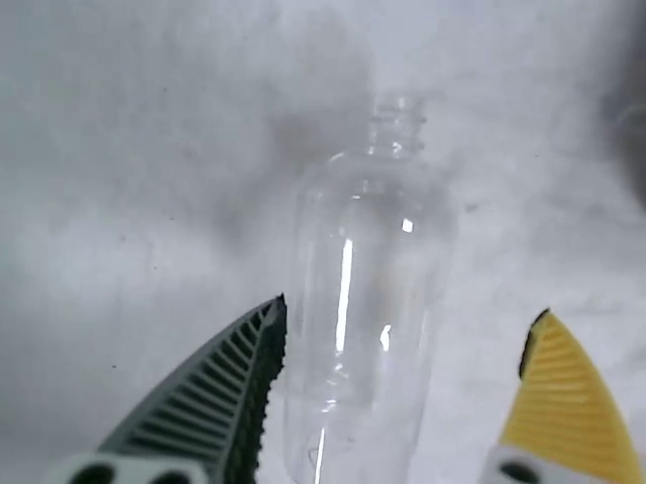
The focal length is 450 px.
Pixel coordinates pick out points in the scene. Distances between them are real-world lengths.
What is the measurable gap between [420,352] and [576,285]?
0.188 feet

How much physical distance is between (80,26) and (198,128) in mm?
42

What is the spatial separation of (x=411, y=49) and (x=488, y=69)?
2.4cm

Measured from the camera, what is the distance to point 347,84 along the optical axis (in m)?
0.137

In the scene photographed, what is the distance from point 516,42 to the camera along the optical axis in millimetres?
136

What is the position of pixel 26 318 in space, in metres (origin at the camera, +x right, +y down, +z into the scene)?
(-0.099, 0.025, 0.152)

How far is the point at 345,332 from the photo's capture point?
5.99 inches

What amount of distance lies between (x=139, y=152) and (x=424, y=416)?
0.132m

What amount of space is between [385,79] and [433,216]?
0.148 feet

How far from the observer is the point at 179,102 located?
137mm

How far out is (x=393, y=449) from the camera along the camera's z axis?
0.550 feet

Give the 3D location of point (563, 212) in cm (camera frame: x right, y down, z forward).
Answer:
(7.7, -1.0, 14.8)

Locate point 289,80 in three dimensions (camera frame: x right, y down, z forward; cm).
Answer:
(-1.1, -4.9, 13.6)

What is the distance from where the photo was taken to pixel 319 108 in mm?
138

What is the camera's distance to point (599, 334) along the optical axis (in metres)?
0.160

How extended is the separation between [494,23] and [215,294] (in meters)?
0.120

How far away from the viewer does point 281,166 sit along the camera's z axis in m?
0.143

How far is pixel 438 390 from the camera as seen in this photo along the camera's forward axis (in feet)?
0.537
